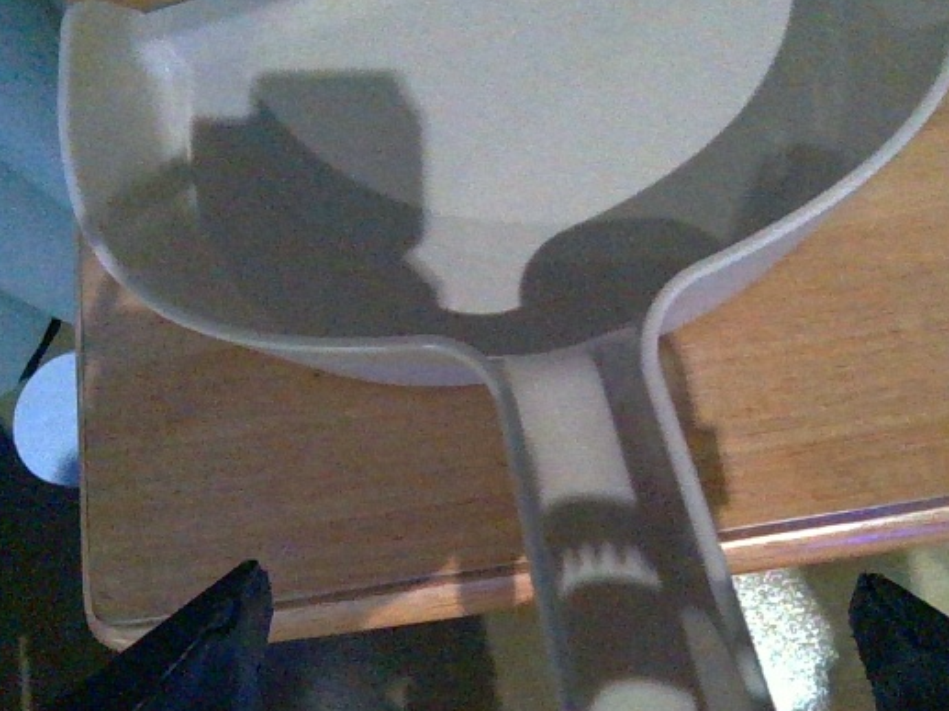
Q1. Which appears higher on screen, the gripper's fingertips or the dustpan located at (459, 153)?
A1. The dustpan located at (459, 153) is higher in the camera image.

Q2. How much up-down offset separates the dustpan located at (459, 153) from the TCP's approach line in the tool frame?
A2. Looks like 1.3 in up.

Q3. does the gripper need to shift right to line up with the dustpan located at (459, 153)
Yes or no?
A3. no

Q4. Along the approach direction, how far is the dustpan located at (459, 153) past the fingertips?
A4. Something like 6.1 in.

